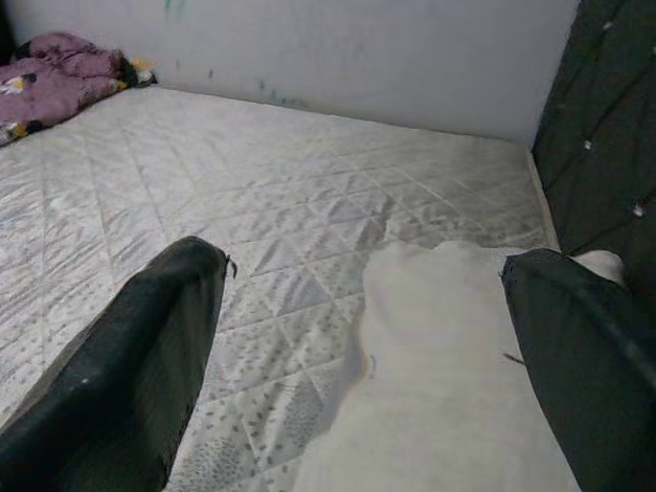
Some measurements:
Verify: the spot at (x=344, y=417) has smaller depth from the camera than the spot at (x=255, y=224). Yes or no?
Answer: yes
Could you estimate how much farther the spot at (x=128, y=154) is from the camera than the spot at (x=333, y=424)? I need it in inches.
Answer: 25.9 in
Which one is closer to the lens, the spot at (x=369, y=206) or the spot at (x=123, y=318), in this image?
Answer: the spot at (x=123, y=318)
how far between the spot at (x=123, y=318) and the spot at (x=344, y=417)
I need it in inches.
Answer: 13.3 in
